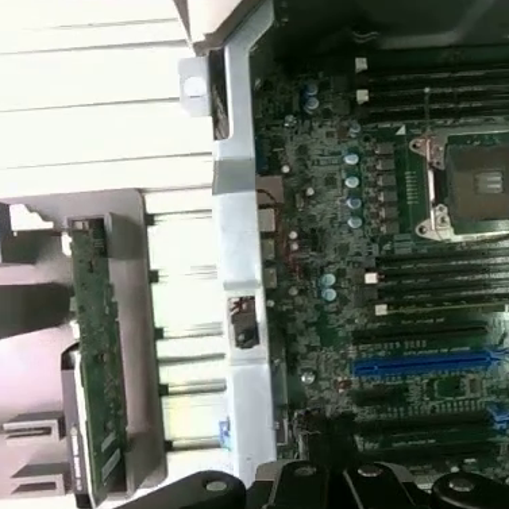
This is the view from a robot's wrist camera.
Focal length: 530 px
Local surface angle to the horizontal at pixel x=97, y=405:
88°
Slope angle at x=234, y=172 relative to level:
42°
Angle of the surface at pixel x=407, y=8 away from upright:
2°
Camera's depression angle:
85°
